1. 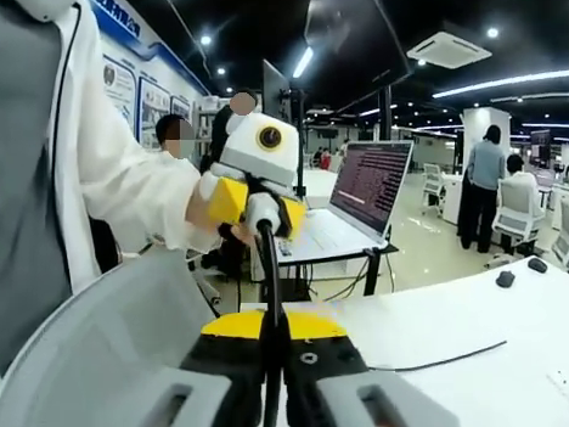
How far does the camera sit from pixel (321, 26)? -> 0.62 m
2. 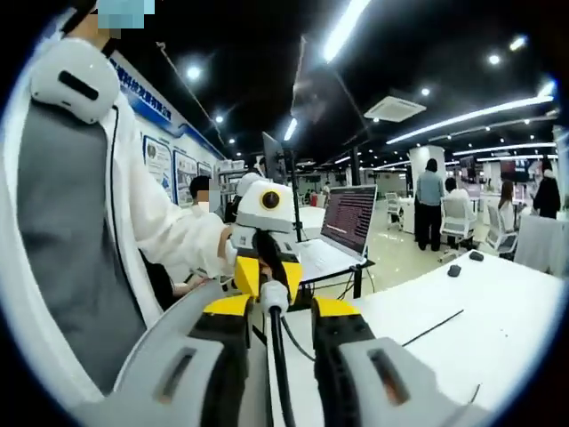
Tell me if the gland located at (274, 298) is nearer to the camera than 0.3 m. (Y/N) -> Y
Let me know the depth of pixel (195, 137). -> 2.97 m
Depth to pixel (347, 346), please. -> 0.06 m
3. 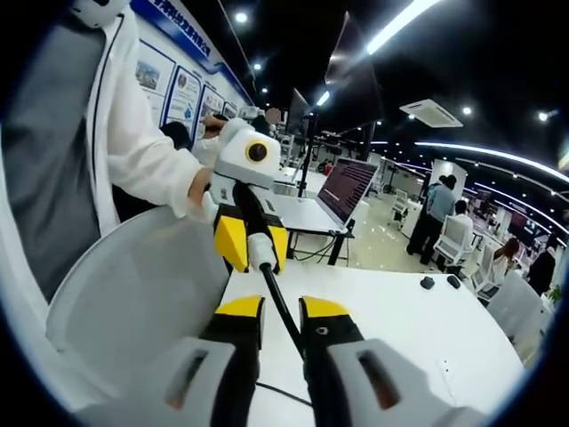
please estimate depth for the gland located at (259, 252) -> 0.14 m
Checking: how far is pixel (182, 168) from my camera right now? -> 0.27 m
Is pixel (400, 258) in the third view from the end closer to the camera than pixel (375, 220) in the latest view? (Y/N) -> Y
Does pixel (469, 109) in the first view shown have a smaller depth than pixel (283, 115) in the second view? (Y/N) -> N
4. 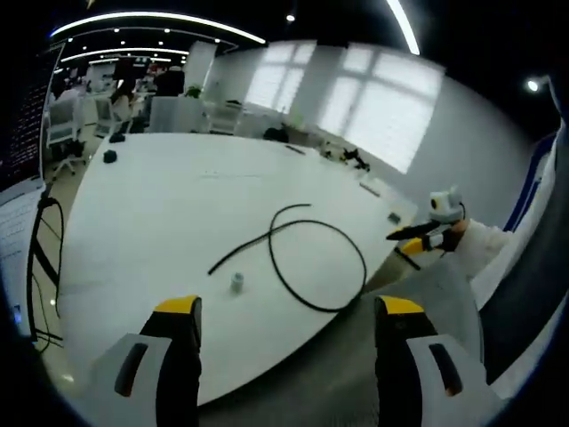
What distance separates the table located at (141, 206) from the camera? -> 0.37 m
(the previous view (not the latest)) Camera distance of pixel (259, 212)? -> 0.19 m
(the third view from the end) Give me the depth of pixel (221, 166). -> 4.43 m
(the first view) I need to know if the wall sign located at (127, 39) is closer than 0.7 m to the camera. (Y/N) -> N
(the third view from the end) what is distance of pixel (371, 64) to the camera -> 1.69 m
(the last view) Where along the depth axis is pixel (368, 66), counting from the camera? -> 1.95 m
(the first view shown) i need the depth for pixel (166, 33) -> 2.44 m
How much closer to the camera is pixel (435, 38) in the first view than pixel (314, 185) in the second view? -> 2.80 m
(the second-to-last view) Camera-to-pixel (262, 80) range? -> 3.44 m
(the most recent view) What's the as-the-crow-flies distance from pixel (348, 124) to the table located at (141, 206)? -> 2.76 m
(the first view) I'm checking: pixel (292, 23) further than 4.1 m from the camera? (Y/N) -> N
